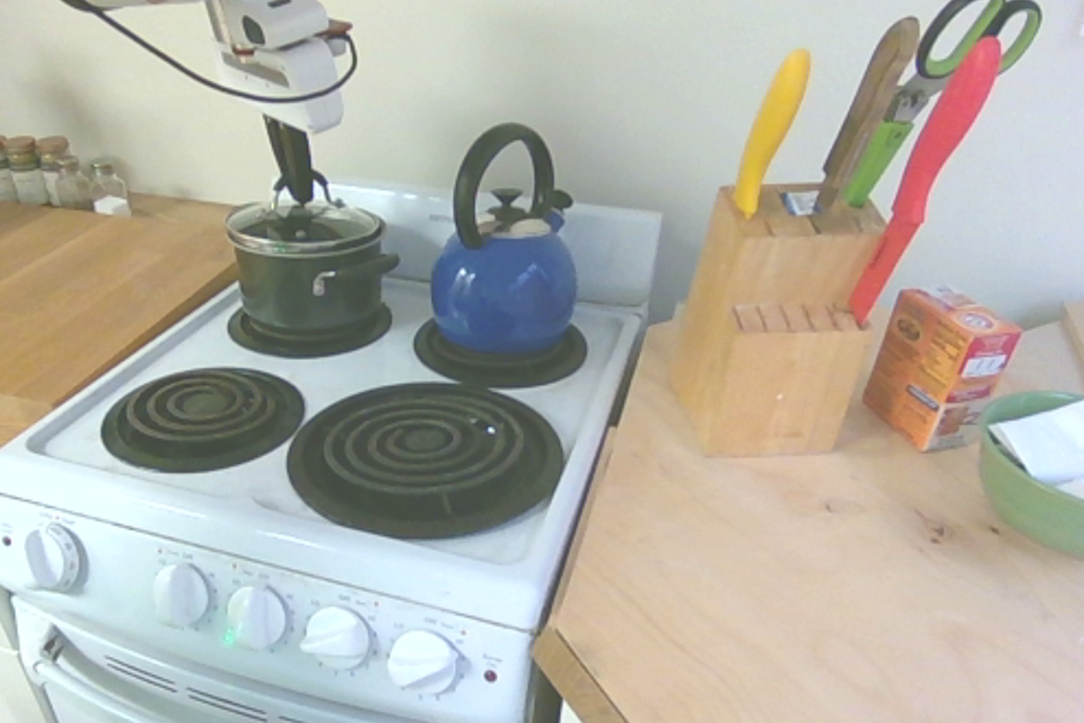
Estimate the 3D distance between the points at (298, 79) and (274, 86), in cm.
5.9
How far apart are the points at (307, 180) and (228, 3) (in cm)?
18.7
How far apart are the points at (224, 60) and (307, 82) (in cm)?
16.9
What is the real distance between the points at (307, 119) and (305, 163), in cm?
10.7
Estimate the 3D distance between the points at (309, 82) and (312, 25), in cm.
4.6
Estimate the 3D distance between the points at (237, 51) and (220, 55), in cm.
8.2
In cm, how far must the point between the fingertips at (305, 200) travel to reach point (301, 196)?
1.5
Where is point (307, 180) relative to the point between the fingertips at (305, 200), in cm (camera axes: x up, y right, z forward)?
1.5, 0.5, -2.1
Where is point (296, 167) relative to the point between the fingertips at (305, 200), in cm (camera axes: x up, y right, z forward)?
2.3, -0.4, -3.8
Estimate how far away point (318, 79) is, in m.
0.77
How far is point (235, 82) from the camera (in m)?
0.88
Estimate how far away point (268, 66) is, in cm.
80.3
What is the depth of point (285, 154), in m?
0.88
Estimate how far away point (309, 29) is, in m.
0.75
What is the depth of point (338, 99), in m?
0.78
